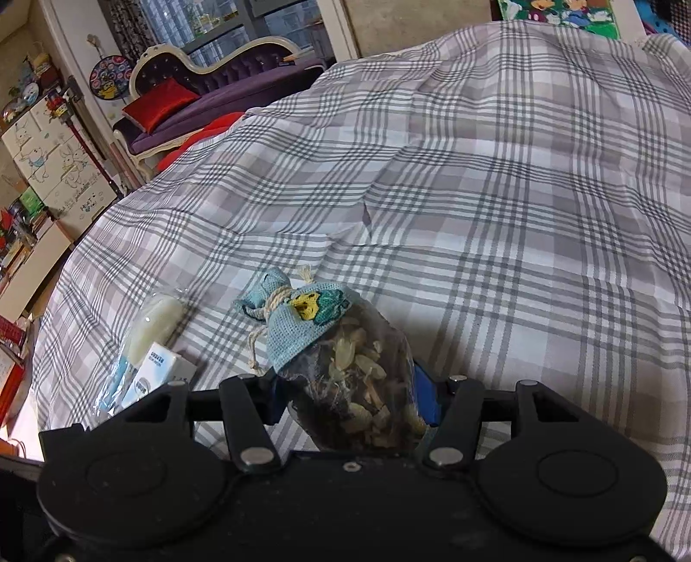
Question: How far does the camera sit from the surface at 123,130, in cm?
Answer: roughly 154.7 centimetres

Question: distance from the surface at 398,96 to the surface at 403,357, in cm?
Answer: roughly 38.1 centimetres

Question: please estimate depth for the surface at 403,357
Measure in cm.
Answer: roughly 12.0 centimetres

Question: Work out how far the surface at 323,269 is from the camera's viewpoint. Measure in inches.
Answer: roughly 10.6 inches

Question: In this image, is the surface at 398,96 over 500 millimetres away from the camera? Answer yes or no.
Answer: no

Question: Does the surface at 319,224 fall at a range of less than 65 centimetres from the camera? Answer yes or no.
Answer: yes

